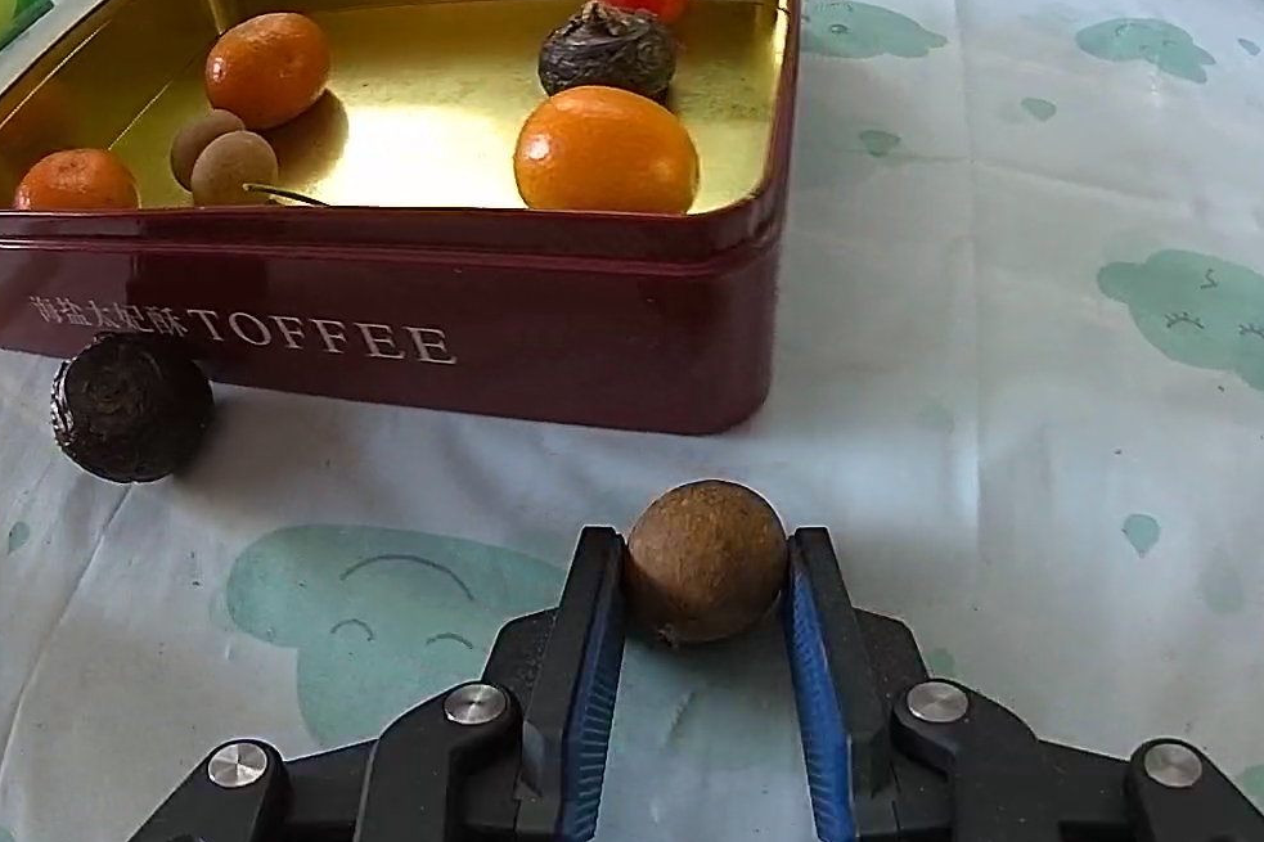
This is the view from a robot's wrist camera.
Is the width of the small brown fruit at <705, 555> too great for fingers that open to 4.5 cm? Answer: no
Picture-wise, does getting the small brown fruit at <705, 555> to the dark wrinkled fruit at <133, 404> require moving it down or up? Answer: up
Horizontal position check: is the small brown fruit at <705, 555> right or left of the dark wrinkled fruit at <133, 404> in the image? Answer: right
